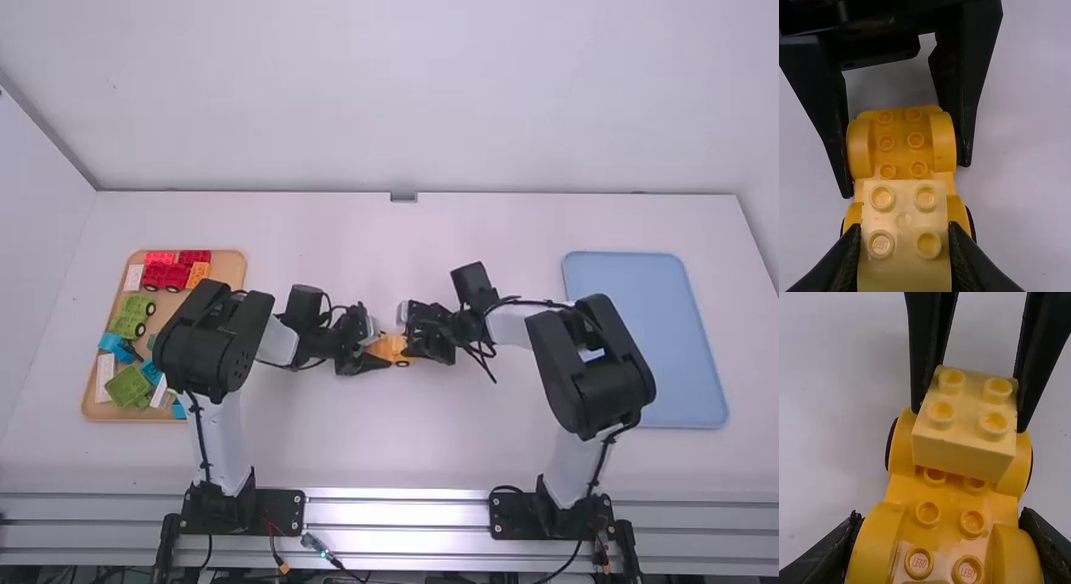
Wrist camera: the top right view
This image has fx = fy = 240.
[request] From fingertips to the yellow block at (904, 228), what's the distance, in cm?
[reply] 1.0 cm
